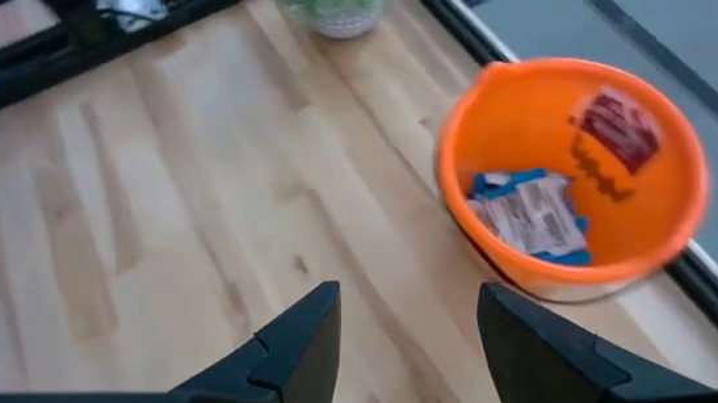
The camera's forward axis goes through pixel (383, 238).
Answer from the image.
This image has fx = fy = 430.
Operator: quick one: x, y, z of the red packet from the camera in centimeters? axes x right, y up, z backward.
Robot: (17.8, 8.2, -31.8)
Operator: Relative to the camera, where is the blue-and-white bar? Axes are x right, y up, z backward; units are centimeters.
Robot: (12.3, 1.6, -35.8)
